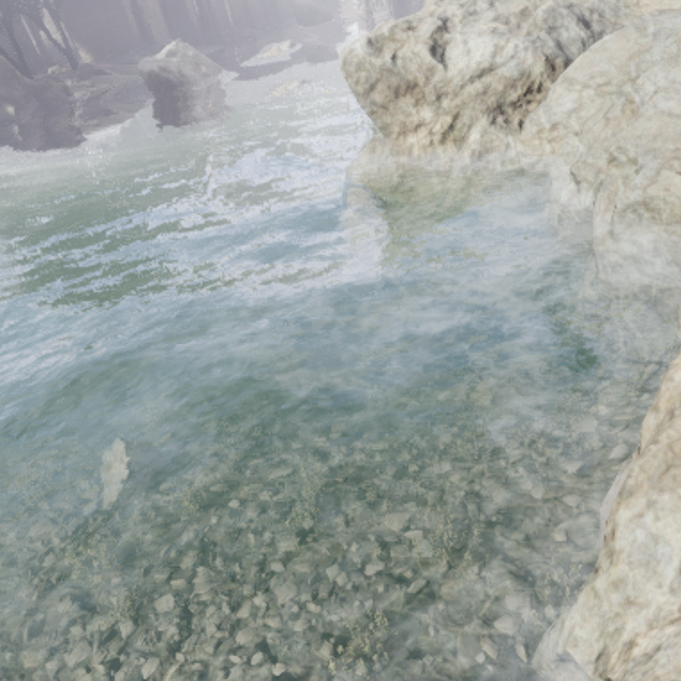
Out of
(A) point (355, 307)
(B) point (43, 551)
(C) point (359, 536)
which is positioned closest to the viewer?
(C) point (359, 536)

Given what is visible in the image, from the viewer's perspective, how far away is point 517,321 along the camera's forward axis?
803 centimetres

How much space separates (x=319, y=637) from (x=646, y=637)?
2.24 metres

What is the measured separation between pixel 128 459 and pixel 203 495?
2.99ft

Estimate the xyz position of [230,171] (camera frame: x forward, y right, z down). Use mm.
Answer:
(16120, -2795, -4263)

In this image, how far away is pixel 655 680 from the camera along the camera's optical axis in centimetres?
205

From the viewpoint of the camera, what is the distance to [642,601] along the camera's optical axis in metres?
2.37

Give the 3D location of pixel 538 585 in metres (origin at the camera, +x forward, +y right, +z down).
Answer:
(3.57, 1.34, 1.65)

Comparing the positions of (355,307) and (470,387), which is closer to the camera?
(470,387)

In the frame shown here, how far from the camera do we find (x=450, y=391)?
20.9 ft

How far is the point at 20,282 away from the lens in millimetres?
13917

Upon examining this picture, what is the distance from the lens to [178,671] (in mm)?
3830

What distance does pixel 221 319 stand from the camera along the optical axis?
32.4 feet

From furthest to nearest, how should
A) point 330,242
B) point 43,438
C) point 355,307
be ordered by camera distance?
point 330,242
point 355,307
point 43,438

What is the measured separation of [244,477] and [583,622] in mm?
3647

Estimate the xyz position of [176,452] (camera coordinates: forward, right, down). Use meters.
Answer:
(6.31, -1.77, 1.26)

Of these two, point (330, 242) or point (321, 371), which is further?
point (330, 242)

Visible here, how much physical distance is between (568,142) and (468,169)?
1725mm

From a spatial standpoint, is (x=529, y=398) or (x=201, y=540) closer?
(x=201, y=540)

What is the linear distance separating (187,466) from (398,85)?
24.5 ft

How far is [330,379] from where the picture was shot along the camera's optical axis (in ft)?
25.5

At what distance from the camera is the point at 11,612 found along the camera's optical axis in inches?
189

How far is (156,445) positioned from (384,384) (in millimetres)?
3102
